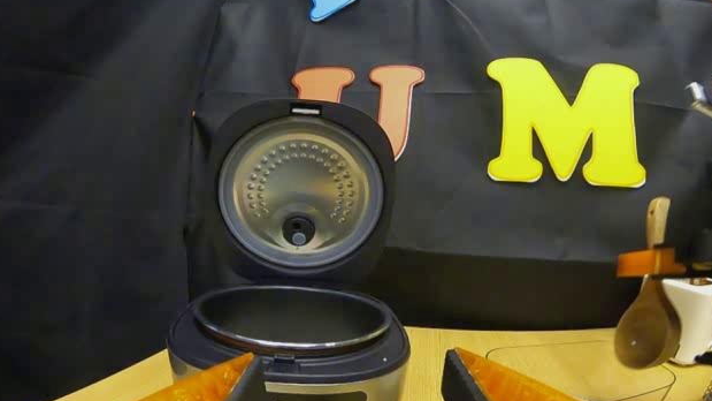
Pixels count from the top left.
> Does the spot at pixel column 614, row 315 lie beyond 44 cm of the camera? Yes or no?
yes
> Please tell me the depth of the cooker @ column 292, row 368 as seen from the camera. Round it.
Estimated at 22 cm.
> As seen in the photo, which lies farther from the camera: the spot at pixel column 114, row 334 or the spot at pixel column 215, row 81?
It would be the spot at pixel column 215, row 81.
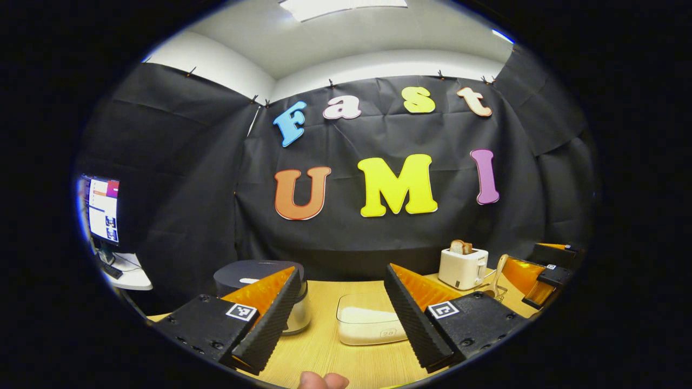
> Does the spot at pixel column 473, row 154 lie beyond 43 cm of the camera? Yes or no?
yes
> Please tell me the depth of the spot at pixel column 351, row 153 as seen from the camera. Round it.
Estimated at 80 cm.
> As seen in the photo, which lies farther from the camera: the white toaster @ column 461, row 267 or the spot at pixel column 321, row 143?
It would be the spot at pixel column 321, row 143.
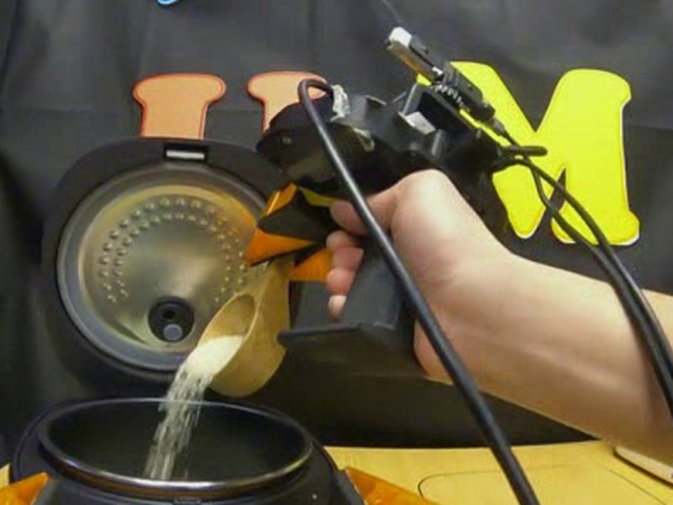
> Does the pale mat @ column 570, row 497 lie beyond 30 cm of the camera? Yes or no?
yes
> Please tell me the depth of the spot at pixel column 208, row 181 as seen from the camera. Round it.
Estimated at 39 cm.
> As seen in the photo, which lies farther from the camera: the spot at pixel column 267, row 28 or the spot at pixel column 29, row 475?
It would be the spot at pixel column 267, row 28.
